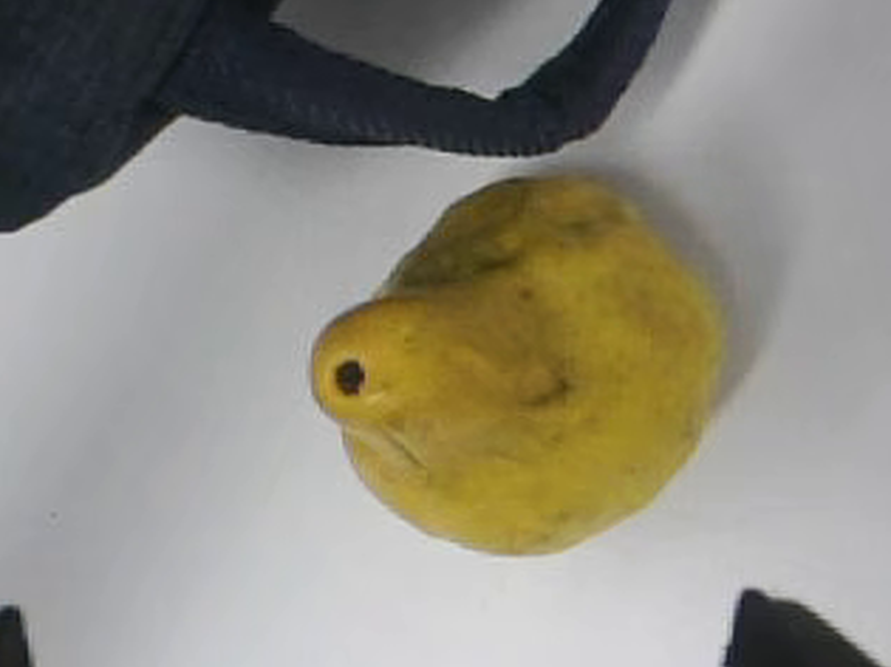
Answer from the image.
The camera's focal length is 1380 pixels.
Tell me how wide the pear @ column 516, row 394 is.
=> My estimate is 6.9 cm.
